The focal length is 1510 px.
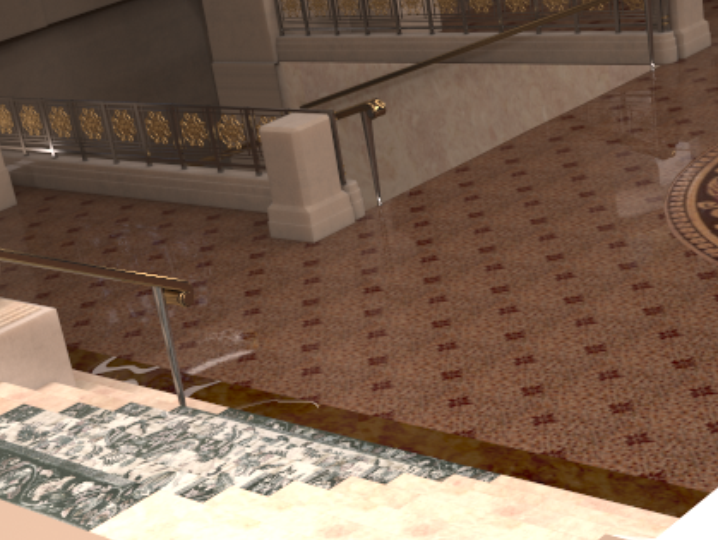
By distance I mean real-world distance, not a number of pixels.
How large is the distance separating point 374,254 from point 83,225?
3070 millimetres

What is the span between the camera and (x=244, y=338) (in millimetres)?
9308

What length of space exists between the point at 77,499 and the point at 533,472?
99.3 inches

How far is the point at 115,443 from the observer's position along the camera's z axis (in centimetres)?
635

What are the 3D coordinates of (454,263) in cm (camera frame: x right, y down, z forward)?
(62, -3, 997)

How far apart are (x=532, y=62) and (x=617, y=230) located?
5288mm

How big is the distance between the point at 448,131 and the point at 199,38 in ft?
36.0

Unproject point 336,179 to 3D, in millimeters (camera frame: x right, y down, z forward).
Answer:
(-164, -636, 11027)

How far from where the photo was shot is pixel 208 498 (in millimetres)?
5437

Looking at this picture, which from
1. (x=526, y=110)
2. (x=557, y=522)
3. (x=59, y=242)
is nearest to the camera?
(x=557, y=522)

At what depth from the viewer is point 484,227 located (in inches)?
416

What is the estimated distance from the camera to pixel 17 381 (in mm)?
7722

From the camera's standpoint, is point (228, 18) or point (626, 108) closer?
point (626, 108)

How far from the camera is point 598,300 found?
8930 millimetres

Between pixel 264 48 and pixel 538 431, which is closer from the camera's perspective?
pixel 538 431

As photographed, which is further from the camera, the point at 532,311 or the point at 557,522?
the point at 532,311

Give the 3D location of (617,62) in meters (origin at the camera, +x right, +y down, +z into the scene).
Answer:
(2.35, -1.85, 14.40)

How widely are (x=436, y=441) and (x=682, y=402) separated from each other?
1.21m

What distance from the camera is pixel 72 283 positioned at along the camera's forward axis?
10946mm

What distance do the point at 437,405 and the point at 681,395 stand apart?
1230mm

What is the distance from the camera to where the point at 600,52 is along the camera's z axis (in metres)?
14.5

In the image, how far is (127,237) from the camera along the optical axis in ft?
38.8

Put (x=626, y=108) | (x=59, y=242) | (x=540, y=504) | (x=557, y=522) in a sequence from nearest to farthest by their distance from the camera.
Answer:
(x=557, y=522) < (x=540, y=504) < (x=59, y=242) < (x=626, y=108)
